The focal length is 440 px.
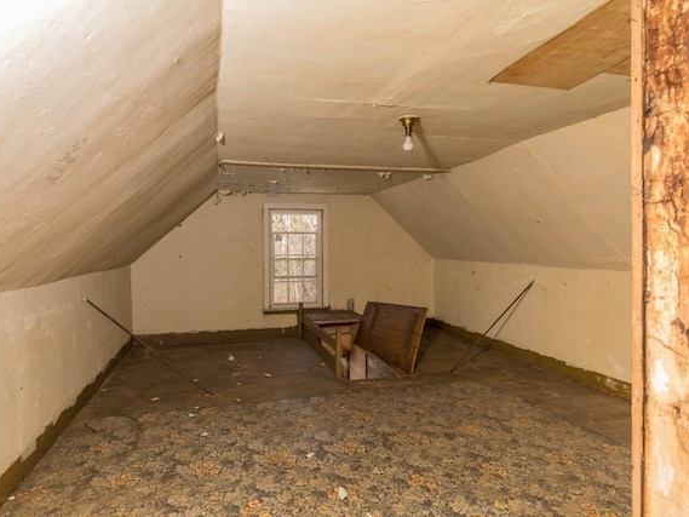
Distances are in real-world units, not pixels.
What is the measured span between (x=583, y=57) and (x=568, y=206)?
1936 mm

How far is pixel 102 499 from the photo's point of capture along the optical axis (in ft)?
7.34

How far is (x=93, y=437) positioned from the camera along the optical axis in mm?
2955

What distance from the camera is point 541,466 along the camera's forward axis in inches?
101

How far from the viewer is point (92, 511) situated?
214 centimetres

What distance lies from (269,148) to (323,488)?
8.09 ft

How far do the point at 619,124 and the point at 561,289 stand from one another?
217cm

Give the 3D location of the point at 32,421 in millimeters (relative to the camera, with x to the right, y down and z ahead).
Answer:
(-1851, 968, 2538)

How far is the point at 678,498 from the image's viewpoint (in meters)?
0.85

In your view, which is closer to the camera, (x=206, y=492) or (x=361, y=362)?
(x=206, y=492)

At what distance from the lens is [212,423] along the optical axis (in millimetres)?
3196

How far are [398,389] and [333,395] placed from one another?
0.61 m

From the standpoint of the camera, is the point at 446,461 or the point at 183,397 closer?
the point at 446,461

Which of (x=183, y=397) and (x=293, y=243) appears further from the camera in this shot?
(x=293, y=243)

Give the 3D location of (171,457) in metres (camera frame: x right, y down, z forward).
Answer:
(-1.08, 1.23, 2.68)

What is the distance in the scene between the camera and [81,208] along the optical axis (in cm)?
218

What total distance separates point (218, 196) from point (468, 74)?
446 centimetres

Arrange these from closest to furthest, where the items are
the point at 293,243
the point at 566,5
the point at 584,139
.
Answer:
the point at 566,5 < the point at 584,139 < the point at 293,243

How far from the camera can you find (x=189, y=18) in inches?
54.9

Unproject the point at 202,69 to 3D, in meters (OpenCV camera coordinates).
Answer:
(-0.61, -0.81, 1.85)

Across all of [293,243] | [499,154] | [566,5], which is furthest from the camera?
[293,243]

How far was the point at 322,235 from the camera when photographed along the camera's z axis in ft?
21.2

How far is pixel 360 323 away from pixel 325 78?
3.76 meters
